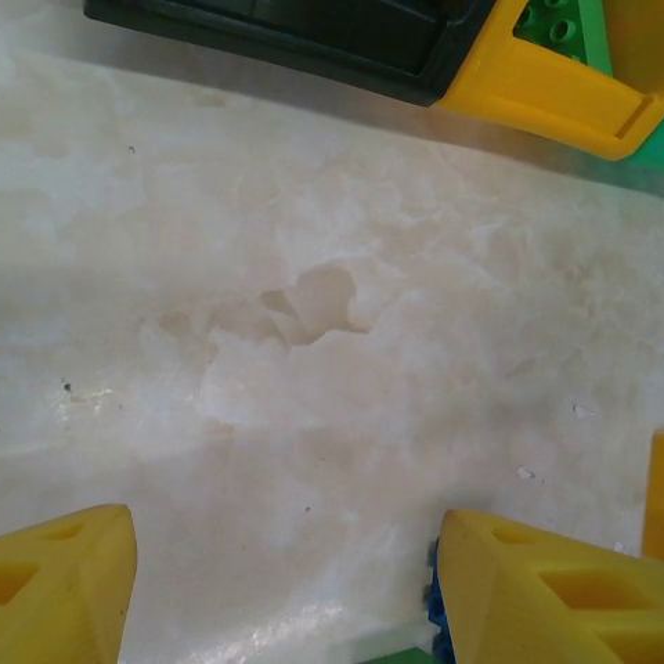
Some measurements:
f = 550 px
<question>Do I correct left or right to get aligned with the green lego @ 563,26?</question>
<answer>Right for the green lego @ 563,26.</answer>
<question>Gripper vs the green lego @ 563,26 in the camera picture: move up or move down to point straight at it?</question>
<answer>Shift up.</answer>
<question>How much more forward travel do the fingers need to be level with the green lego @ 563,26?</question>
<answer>20.6 centimetres more.</answer>
